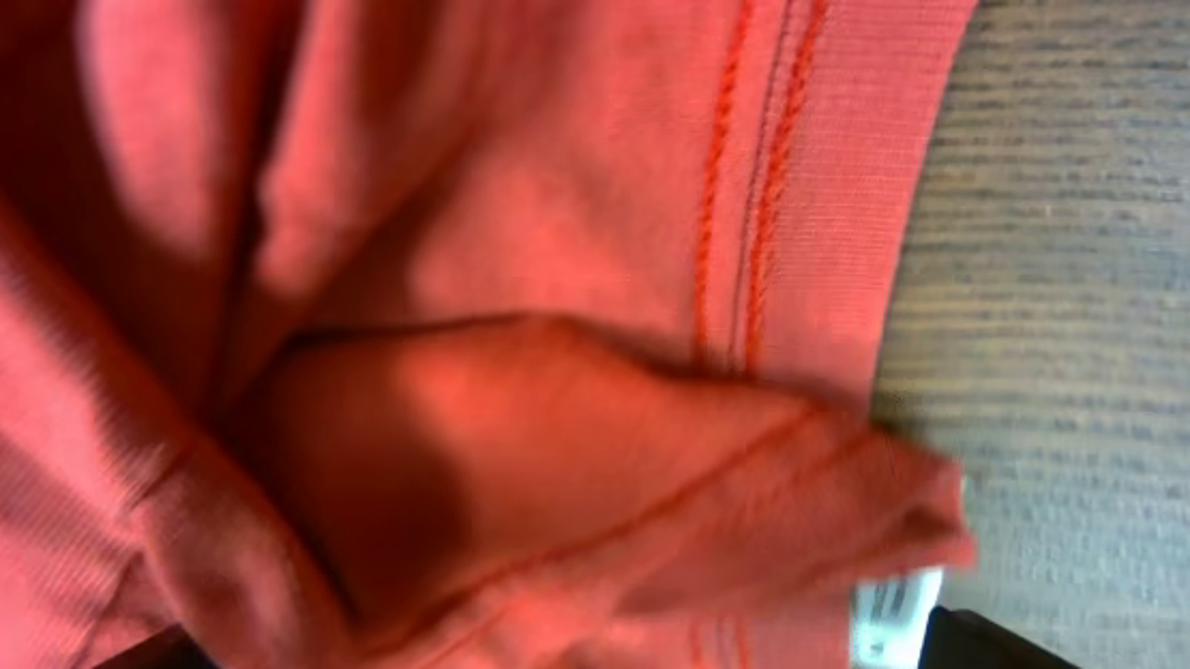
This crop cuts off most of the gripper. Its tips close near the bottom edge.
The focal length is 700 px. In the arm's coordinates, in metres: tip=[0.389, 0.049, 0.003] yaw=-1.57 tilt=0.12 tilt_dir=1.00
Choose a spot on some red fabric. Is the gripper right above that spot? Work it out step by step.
Red fabric: pixel (406, 275)
Spot straight below the gripper: (601, 634)
Offset right in the picture ≈ -0.026 m
Offset up in the picture ≈ 0.048 m
Picture right, in the arm's axes = (cos(yaw), sin(yaw)) = (cos(-1.57), sin(-1.57)) = (0.001, -1.000)
Picture up, in the arm's axes = (-sin(yaw), cos(yaw)) = (1.000, 0.001)
Move = offset right × picture right + offset up × picture up = -0.026 × (0.001, -1.000) + 0.048 × (1.000, 0.001) = (0.048, 0.026) m
Target = tip + move = (0.389, 0.049) + (0.048, 0.026) = (0.437, 0.075) m
Length of the move = √(0.048² + 0.026²) = 0.055 m
Lined up (within 0.02 m)? 0.055 ≥ 0.02, so no
